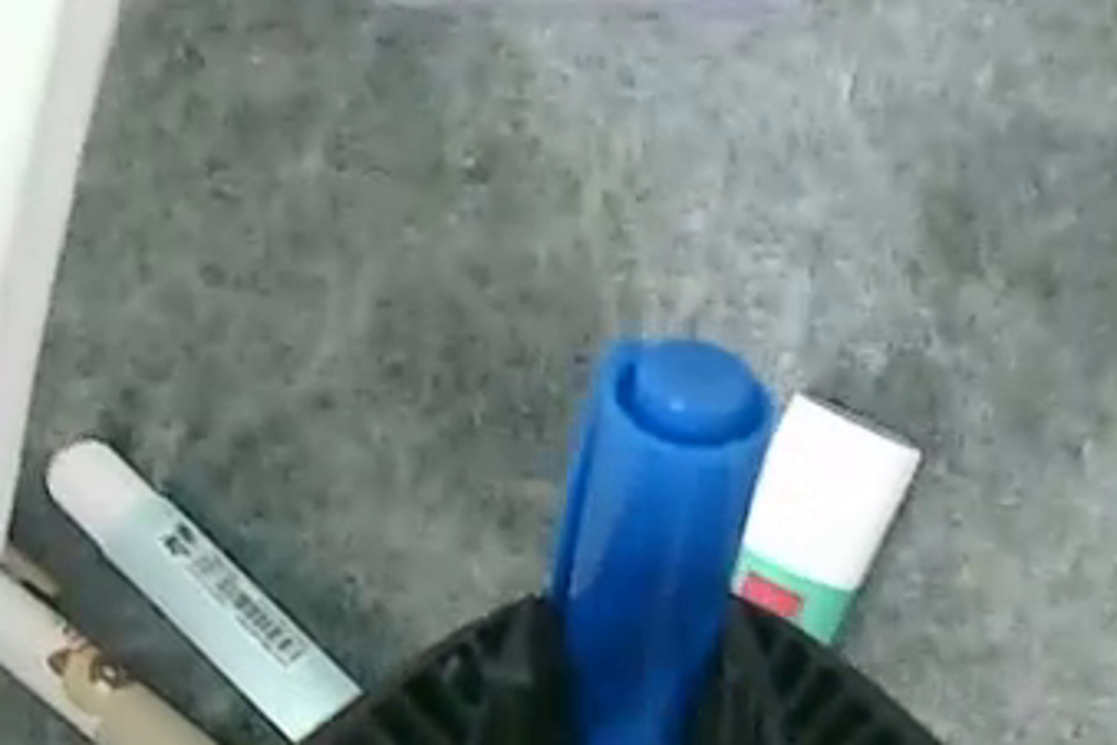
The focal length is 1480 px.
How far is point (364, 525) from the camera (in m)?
0.23
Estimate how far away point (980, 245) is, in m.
0.22
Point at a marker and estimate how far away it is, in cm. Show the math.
Pixel: (140, 529)
Opposite edges: (166, 615), (226, 554)
Size in pixels = sqrt((226 - 166)^2 + (615 - 554)^2) = 86 px
Actual size ≈ 1.3 cm
Depth = focal length * actual size / size in pixels = 1480 * 1.3 / 86 = 22.4 cm
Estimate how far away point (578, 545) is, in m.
0.12
